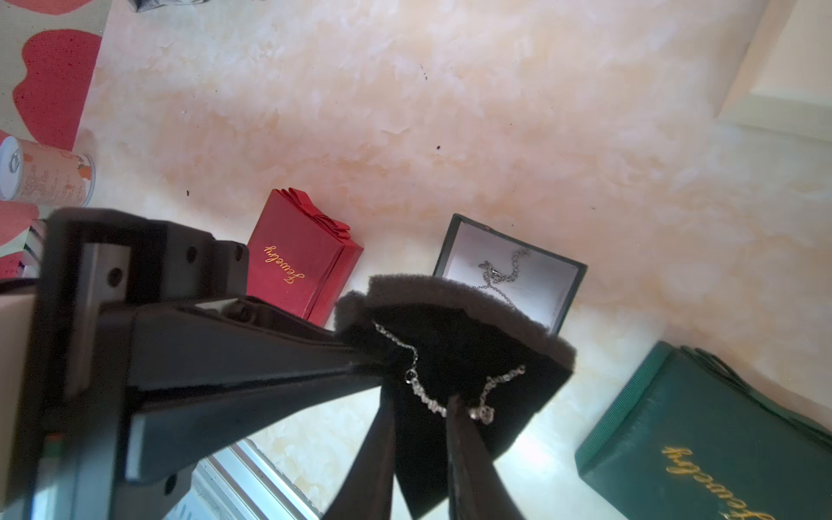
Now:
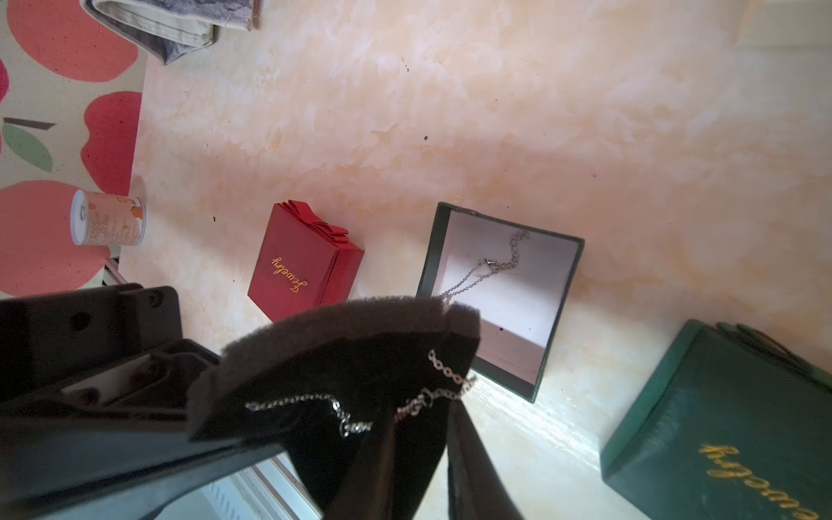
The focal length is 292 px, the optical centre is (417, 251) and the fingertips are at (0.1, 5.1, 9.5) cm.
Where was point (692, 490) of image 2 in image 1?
[653, 484]
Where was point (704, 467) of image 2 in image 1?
[664, 465]
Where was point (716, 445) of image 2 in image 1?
[675, 447]
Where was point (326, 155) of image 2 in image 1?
[329, 146]
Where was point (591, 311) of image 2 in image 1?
[579, 327]
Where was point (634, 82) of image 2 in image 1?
[633, 133]
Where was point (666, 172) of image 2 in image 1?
[653, 214]
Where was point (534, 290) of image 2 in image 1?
[531, 304]
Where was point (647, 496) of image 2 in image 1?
[616, 490]
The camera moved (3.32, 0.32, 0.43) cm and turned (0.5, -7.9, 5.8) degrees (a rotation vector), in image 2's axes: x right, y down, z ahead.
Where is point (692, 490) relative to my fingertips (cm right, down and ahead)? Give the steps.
Same point in image 1: (653, 484)
Lens distortion: small
Without the rotation = (653, 484) rotated by (-0.5, 7.9, -5.8) degrees = (758, 491)
Parallax in x = 758 − 692 = 66 px
Pixels from centre = 758 − 417 = 341 px
Depth = (focal length × move right − pixels from centre × move ahead) / parallax = (292 × 3.32 − 341 × 0.43) / 66 = (969.44 − 146.63) / 66 = 822.81 / 66 = 12.5 cm
Right of the camera ≈ 11.8 cm
Down from the camera ≈ 9.6 cm
Offset = (right, down, depth) − fingertips = (11.8, 9.6, 12.5) − (0.1, 5.1, 9.5) = (11.7, 4.5, 3.0) cm
Between the fingers? no
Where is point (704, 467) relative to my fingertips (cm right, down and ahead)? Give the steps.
Same point in image 1: (664, 465)
Lens distortion: small
Without the rotation = (664, 465) rotated by (-0.5, 7.9, -5.8) degrees = (770, 469)
Parallax in x = 770 − 704 = 66 px
Pixels from centre = 770 − 417 = 353 px
Depth = (focal length × move right − pixels from centre × move ahead) / parallax = (292 × 3.32 − 353 × 0.43) / 66 = (969.44 − 151.79) / 66 = 817.65 / 66 = 12.4 cm
Right of the camera ≈ 12.2 cm
Down from the camera ≈ 8.6 cm
Offset = (right, down, depth) − fingertips = (12.2, 8.6, 12.4) − (0.1, 5.1, 9.5) = (12.1, 3.5, 2.9) cm
Between the fingers? no
